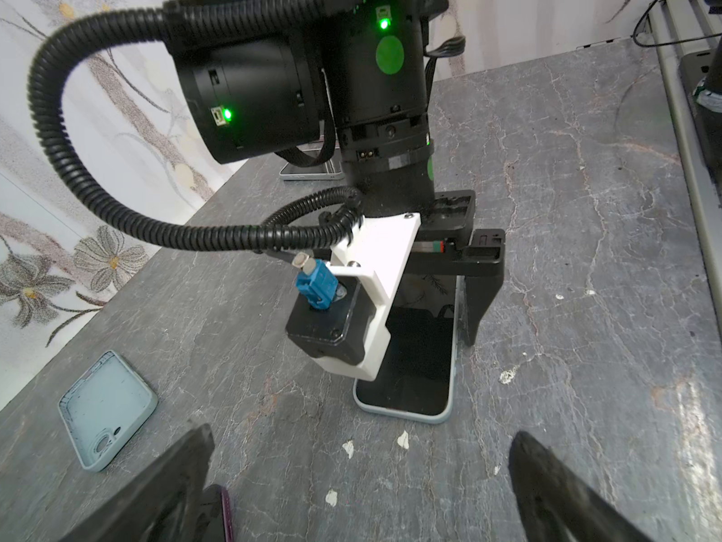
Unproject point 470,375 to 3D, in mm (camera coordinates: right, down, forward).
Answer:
(81, 72, 225)

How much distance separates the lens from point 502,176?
1.146ft

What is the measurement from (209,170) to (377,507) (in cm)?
68.4

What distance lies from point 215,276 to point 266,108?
1.164 feet

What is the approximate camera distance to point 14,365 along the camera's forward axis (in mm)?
445

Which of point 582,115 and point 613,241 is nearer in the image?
point 613,241

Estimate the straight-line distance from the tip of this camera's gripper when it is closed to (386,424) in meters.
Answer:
0.14

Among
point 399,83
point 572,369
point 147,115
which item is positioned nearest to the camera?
point 399,83

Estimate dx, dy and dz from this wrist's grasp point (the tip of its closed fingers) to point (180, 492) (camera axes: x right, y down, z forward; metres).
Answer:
(-0.047, 0.006, -0.014)

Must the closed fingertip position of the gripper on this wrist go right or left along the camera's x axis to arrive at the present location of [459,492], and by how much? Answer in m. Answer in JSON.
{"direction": "right", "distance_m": 0.061}

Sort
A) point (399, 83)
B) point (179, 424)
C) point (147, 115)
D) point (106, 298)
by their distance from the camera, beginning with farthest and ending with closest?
point (147, 115) > point (106, 298) > point (179, 424) > point (399, 83)

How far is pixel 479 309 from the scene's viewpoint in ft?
0.64

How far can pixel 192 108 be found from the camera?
0.389ft

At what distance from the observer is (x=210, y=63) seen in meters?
0.11

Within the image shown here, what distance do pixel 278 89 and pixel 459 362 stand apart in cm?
20.6

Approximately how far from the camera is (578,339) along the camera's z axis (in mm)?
215

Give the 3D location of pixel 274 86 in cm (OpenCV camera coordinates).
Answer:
(-3.6, -7.2, 12.4)

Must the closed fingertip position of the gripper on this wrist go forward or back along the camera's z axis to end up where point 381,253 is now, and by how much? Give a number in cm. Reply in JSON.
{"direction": "forward", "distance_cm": 6.6}

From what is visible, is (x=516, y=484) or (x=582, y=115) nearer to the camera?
(x=516, y=484)

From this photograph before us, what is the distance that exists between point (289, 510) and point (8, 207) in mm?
562

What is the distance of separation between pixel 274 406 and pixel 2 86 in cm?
57.6

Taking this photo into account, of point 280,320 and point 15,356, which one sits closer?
point 280,320

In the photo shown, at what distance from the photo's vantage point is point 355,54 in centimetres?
14.1

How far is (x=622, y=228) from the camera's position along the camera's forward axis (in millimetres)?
256

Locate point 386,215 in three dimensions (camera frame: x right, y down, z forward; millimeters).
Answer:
(16, -32, 185)

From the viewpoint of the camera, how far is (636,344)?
0.659ft

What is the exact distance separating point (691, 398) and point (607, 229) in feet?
0.44
